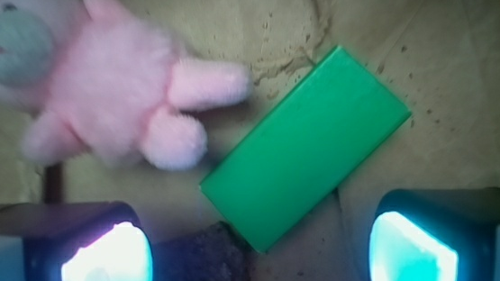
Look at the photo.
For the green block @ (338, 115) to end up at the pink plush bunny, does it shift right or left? left
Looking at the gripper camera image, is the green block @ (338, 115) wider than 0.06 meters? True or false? false
